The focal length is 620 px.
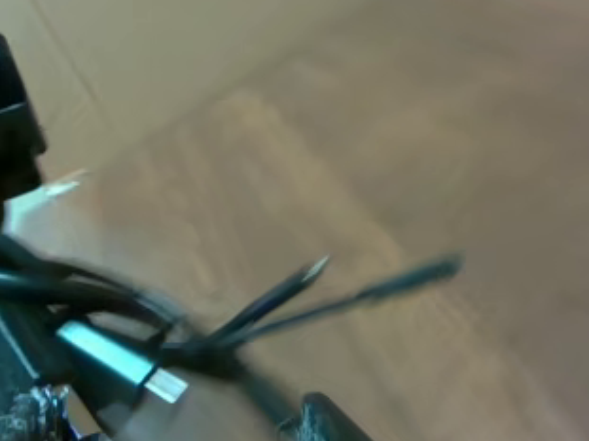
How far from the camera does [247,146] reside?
0.807 m

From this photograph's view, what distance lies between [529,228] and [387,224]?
116 mm

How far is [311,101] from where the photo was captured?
0.835 meters

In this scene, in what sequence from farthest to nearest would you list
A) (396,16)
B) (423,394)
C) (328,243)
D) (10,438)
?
(396,16)
(328,243)
(423,394)
(10,438)

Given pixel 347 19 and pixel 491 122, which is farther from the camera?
pixel 347 19

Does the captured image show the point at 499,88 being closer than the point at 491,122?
No

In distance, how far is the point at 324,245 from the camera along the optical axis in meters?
0.584

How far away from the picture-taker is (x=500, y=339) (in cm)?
43.6

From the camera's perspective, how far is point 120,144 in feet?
3.204

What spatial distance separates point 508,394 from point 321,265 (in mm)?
192

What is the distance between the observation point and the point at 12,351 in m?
0.151

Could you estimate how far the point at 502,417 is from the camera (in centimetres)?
39.3

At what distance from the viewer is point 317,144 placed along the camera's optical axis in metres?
0.741

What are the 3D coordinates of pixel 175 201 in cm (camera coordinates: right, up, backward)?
(-15.2, 2.4, -76.6)

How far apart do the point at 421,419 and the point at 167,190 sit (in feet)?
1.608

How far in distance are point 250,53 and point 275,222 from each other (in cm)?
43.4

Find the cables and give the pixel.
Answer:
[61,303]

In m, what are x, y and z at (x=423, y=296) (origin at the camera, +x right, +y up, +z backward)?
(0.094, -0.057, -0.490)
